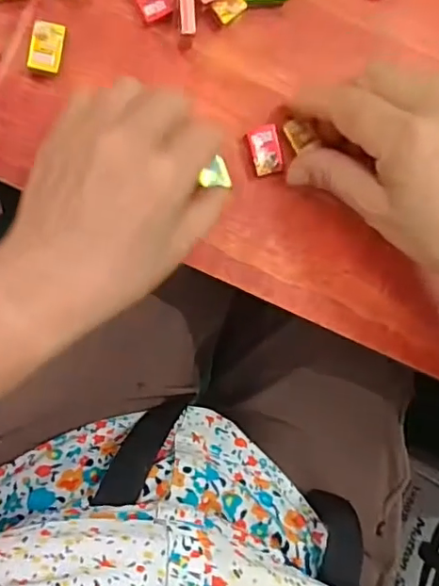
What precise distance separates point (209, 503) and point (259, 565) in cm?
6.5

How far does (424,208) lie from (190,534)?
190 millimetres

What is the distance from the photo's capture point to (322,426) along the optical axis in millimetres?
377

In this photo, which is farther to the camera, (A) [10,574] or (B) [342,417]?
(B) [342,417]

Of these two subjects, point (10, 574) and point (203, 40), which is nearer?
point (10, 574)

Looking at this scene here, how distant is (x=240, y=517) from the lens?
32.8cm

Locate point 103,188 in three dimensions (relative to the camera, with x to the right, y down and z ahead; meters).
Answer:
(-0.047, -0.042, 0.209)

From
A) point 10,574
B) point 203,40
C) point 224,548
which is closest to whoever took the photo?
point 10,574

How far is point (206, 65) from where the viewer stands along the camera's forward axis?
0.301m

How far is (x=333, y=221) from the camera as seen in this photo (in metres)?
0.319

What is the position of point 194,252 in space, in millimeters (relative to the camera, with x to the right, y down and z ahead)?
(-15, -22, 301)

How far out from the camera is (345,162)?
0.282 meters

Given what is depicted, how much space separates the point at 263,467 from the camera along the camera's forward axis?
0.374 meters

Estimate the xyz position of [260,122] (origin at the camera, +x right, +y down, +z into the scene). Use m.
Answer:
(0.022, -0.096, 0.306)

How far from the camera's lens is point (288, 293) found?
313mm

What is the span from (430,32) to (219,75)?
0.124 metres

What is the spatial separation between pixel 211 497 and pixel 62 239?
7.60 inches

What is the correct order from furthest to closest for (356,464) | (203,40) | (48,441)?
(356,464)
(48,441)
(203,40)

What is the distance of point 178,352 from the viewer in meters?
0.366

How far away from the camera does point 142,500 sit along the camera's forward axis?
311 millimetres

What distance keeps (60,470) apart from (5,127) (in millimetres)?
211

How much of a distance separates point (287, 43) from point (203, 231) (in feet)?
0.417
